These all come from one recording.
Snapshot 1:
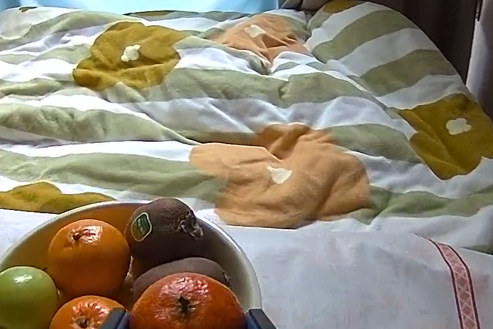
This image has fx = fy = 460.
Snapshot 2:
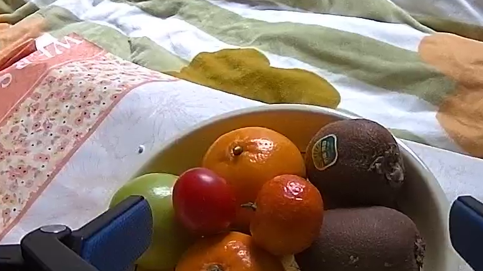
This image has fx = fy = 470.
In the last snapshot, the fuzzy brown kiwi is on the right.
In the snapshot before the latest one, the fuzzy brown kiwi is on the left.
